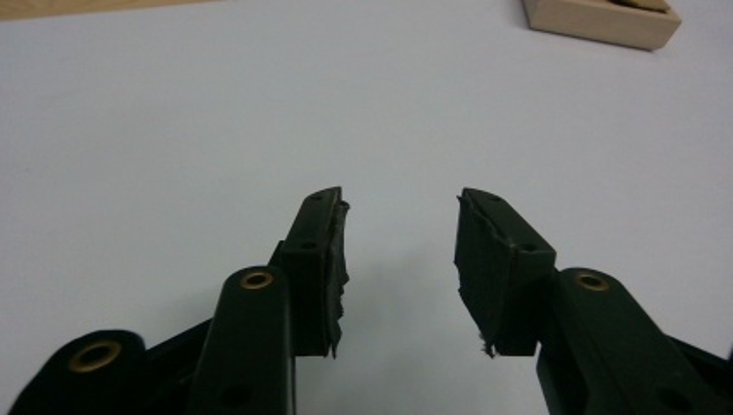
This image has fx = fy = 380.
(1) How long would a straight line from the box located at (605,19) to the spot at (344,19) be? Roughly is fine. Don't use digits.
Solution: twenty-three centimetres
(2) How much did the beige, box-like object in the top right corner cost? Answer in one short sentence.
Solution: I can't tell its price from the photo.
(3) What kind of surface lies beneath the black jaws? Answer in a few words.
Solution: A plain white surface
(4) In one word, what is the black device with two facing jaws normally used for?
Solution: Gripping
